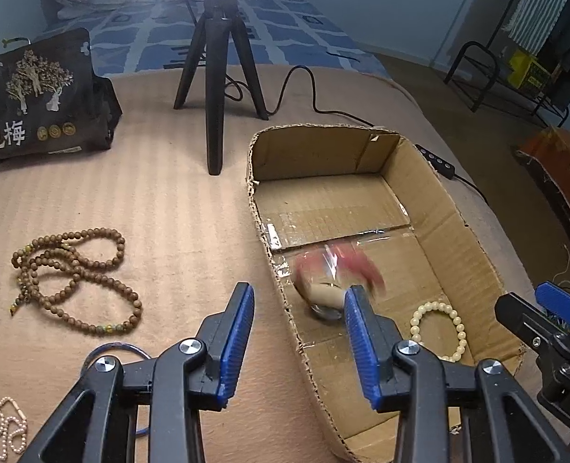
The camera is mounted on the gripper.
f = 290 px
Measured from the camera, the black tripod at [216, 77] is 239 millimetres away.
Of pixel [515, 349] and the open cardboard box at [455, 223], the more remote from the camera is the open cardboard box at [455, 223].
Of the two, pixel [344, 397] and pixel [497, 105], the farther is pixel [497, 105].
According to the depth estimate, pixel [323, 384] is 186 millimetres from the camera.
